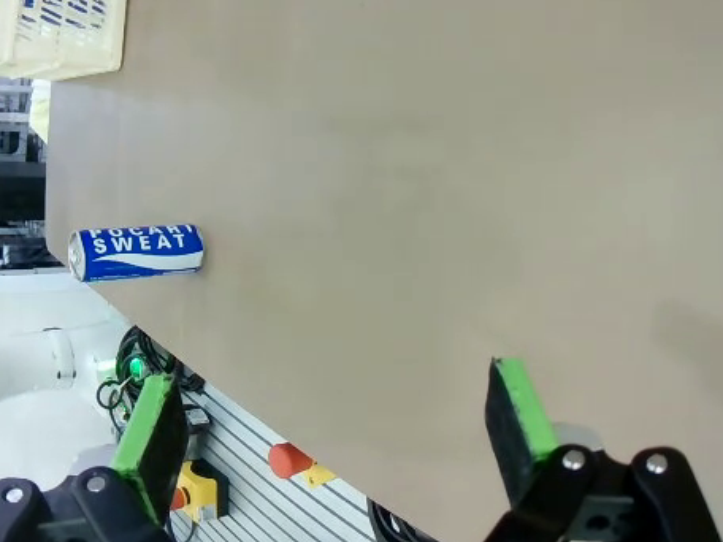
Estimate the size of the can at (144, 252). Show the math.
Real span: about 12.7 cm
Edges: (68, 256), (203, 250)
Span in pixels = sqrt((203 - 68)^2 + (256 - 250)^2) = 135 px
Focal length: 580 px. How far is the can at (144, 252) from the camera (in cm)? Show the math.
Distance = focal length * real span / span in pixels = 580 * 12.7 / 135 = 54.6 cm
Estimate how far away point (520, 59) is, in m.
0.28
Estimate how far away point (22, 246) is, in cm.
277.3
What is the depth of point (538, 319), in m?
0.28
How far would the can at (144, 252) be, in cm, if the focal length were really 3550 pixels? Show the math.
Distance = focal length * real span / span in pixels = 3550 * 12.7 / 135 = 334.0 cm
